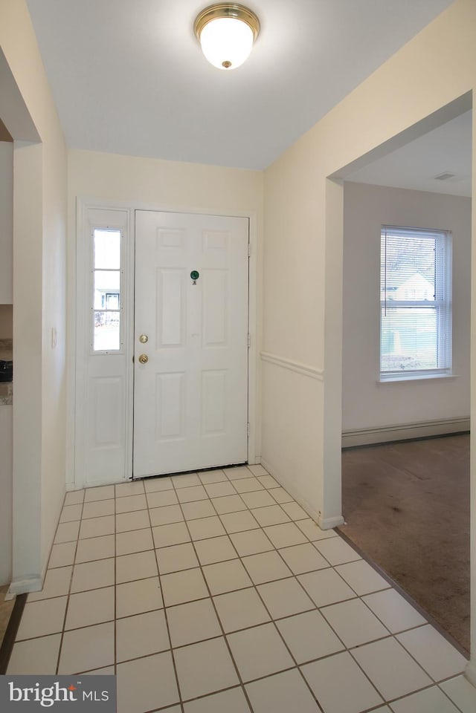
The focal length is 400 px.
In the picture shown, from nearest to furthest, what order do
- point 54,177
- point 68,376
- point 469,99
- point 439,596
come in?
point 469,99 → point 439,596 → point 54,177 → point 68,376

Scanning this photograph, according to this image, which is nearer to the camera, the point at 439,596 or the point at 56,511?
the point at 439,596

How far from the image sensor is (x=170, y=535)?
235 cm

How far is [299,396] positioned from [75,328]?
1654 millimetres

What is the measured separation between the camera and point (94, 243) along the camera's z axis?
2.93 meters

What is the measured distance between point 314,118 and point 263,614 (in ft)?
8.64

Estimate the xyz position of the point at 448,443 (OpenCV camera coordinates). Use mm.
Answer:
(2113, 868, 4059)

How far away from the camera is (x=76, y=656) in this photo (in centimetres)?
152

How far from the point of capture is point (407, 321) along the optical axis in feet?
13.4

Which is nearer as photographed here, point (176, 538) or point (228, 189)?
point (176, 538)

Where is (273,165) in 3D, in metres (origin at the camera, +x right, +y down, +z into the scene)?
(0.27, -1.47, 3.11)

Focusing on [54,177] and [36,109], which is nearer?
[36,109]

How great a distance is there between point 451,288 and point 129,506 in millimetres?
3721

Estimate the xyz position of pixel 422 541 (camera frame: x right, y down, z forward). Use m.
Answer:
(1.07, 1.07, 2.35)

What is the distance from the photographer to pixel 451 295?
4.23 metres

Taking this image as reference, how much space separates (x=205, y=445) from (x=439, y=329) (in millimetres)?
2758

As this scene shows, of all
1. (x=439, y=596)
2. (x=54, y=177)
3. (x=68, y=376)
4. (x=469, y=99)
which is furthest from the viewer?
(x=68, y=376)

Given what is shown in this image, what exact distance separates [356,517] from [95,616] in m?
1.63

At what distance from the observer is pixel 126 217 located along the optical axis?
9.77 ft

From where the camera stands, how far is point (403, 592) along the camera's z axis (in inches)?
74.4

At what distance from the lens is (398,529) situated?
2463 millimetres

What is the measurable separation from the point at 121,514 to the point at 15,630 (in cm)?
97

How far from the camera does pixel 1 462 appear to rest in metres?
1.88
